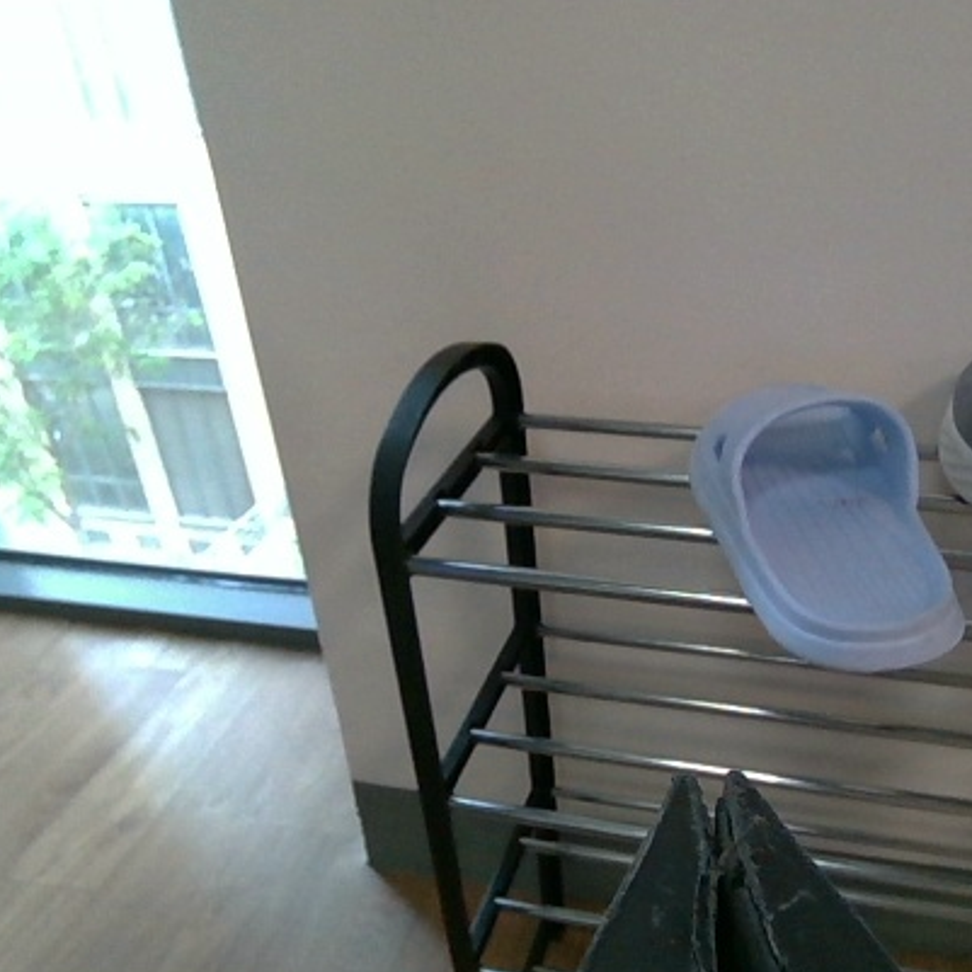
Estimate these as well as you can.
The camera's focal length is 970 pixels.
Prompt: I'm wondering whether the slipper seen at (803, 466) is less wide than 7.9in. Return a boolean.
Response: true

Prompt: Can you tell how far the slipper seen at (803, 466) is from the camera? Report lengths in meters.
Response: 0.489

